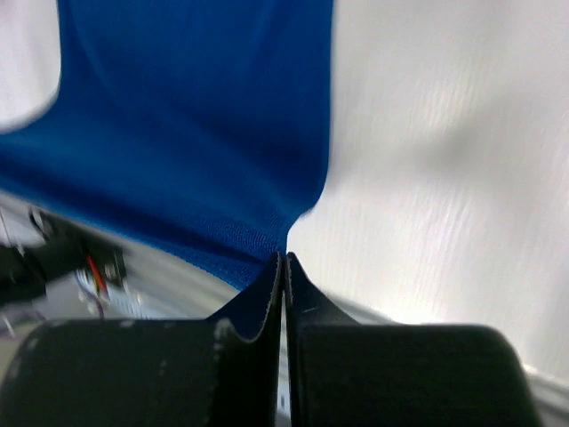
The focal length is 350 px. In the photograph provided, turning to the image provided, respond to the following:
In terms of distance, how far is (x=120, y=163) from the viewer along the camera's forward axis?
0.350m

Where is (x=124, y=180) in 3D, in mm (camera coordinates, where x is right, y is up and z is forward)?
(-169, 37, 355)

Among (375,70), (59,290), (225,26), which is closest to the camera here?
(375,70)

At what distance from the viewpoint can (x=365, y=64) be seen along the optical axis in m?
0.200

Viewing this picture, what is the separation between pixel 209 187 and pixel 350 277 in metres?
0.138

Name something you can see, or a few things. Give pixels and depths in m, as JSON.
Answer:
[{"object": "blue towel", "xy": [187, 133], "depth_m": 0.295}]

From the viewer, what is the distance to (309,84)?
0.222 meters

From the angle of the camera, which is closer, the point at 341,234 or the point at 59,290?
the point at 341,234

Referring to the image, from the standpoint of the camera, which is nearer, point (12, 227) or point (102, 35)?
point (102, 35)

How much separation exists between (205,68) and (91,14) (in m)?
0.136

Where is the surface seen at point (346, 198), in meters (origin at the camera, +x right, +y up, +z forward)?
(0.039, 0.012, 0.238)

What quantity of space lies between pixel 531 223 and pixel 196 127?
24.4 centimetres

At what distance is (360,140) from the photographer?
218 millimetres

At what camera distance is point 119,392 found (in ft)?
0.102

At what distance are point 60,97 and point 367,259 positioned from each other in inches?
13.98

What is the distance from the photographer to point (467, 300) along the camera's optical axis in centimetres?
21.8

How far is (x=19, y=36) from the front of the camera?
39.4 cm

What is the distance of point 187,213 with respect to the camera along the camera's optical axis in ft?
1.051
